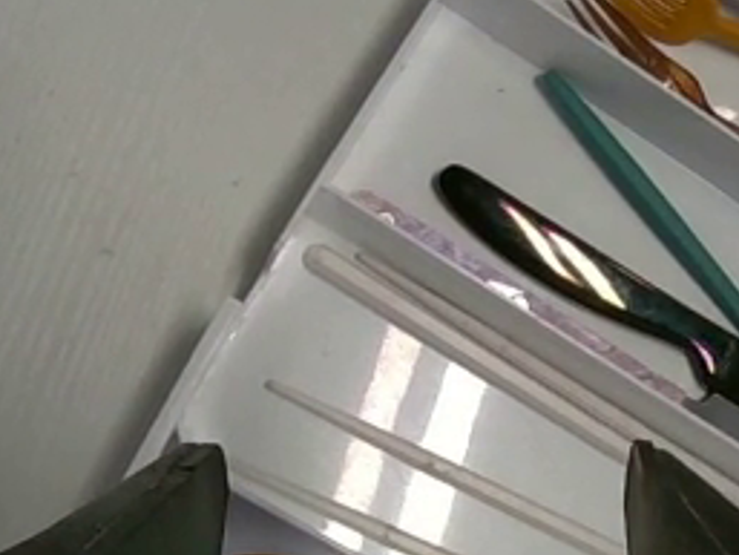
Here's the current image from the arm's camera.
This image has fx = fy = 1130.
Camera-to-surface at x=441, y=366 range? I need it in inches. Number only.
13.0

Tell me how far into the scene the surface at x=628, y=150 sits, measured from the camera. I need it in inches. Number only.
13.7

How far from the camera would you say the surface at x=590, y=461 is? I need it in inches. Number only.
13.1

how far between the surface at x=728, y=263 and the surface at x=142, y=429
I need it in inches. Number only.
7.3

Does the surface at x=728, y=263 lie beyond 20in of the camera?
No.

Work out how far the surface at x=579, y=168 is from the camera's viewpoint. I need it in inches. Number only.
13.8

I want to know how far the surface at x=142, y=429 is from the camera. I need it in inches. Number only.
12.5

